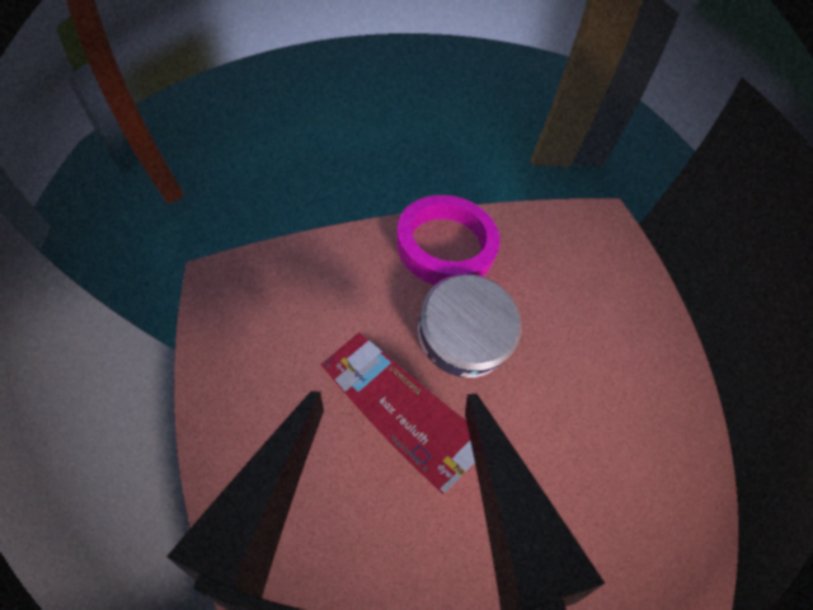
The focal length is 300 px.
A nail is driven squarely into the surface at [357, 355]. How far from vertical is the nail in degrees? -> 25°
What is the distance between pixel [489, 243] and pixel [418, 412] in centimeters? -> 18 cm
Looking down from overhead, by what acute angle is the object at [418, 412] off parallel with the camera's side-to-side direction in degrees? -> 46°
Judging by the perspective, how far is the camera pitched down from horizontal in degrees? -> 63°
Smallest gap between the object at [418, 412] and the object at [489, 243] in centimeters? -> 8 cm
